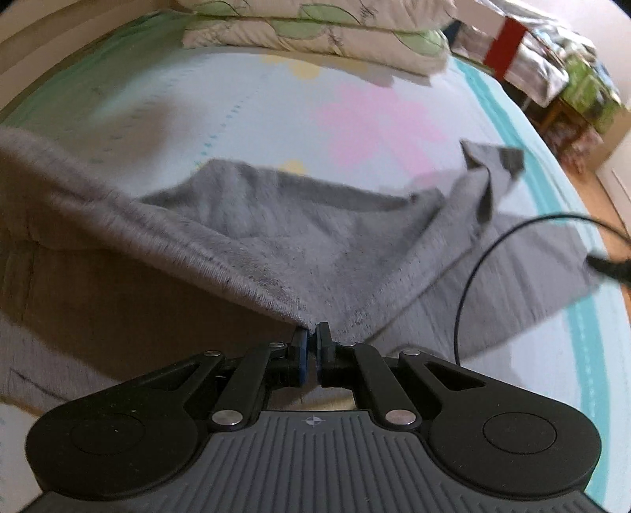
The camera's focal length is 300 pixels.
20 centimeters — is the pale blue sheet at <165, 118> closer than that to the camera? no
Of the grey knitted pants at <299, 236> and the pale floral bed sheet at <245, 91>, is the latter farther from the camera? yes
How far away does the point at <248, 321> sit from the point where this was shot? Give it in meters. 0.220 meters
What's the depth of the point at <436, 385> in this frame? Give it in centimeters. 7.1 centimeters
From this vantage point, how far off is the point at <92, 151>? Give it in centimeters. 31.2 centimeters
